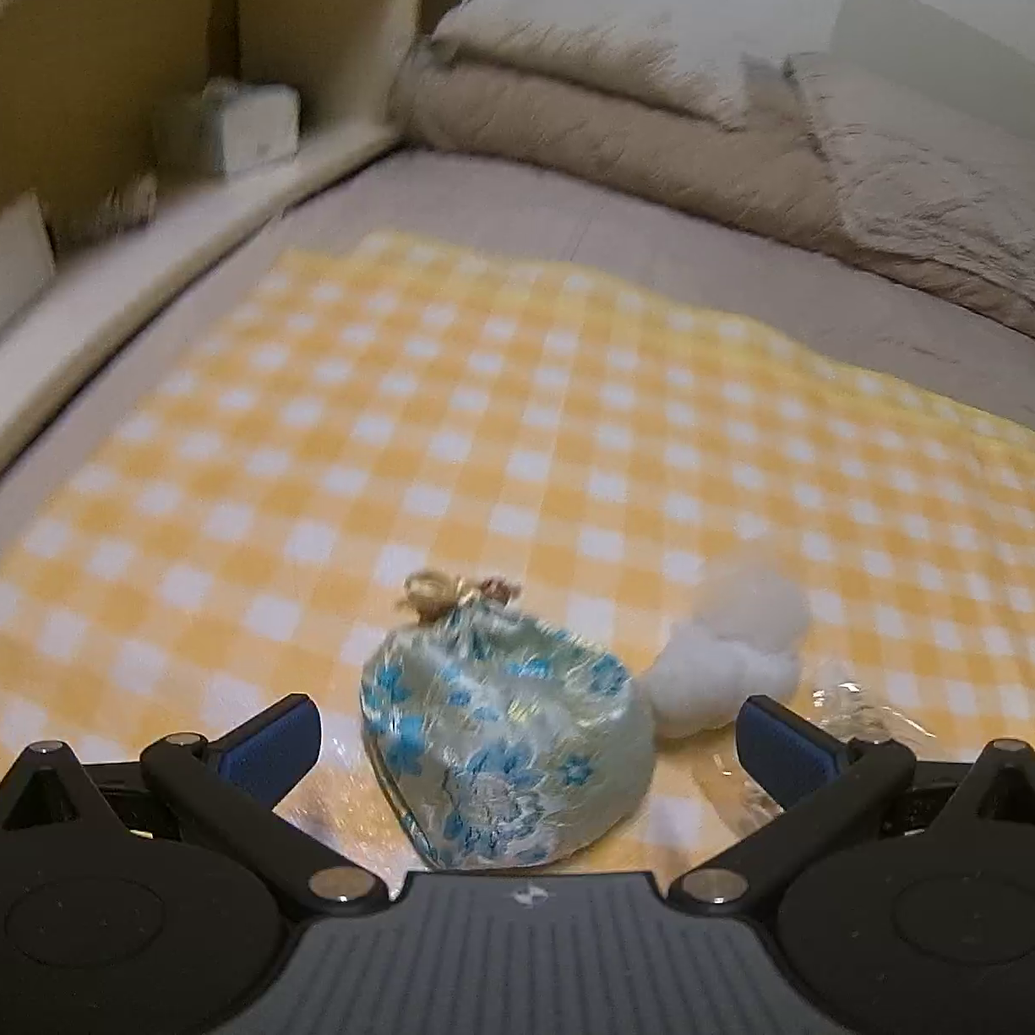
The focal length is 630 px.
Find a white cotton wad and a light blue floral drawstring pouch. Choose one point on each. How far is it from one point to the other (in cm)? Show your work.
White cotton wad: at (738, 644), depth ≈ 21.4 cm
Light blue floral drawstring pouch: at (509, 735), depth ≈ 17.4 cm
Offset across the image ≈ 8.2 cm
Depth offset = 21.4 − 17.4 = 4.0 cm
Straight-line distance = √(offset across the image² + depth offset²) = √(8.2² + 4.0²) = 9.1 cm
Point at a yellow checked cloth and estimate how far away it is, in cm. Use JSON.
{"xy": [410, 403], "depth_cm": 31.9}
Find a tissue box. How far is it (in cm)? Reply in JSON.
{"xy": [226, 128], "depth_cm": 43.2}
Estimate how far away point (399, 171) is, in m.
0.577
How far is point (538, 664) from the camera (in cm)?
19.4
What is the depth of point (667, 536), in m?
0.293
